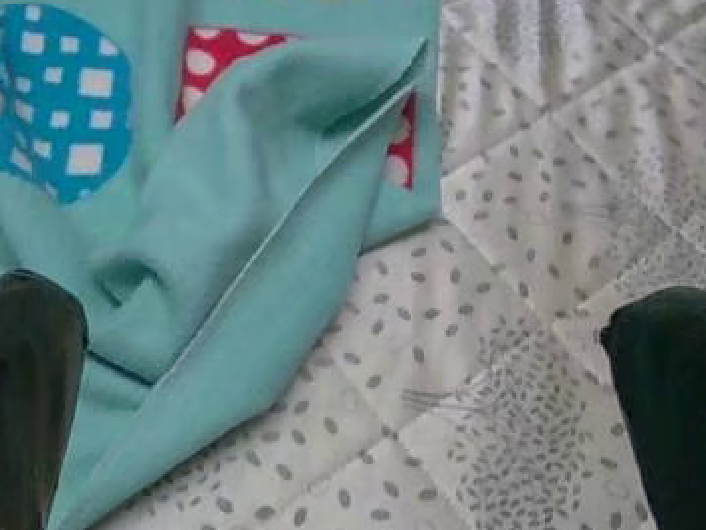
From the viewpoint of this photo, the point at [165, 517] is 34.7 cm away.
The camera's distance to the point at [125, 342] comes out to 34.7 cm.
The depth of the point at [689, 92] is 51.9 cm.
